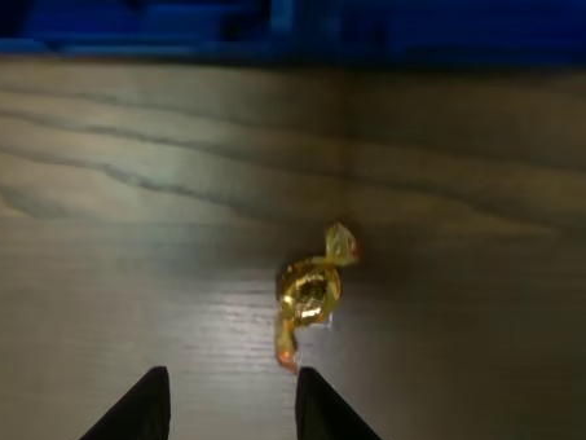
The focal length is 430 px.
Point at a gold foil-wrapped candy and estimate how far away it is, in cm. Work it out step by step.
Pixel: (308, 280)
Opposite edges: (275, 347), (344, 227)
Size in the image = sqrt((344 - 275)^2 + (347 - 227)^2) = 138 px
Physical size: about 5.3 cm
Distance from the camera = focal length * physical size / size in the image = 430 * 5.3 / 138 = 16.5 cm
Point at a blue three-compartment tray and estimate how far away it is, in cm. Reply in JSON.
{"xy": [509, 33], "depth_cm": 11.7}
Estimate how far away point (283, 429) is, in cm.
17.8
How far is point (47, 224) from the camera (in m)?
0.169
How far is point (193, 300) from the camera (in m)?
0.170
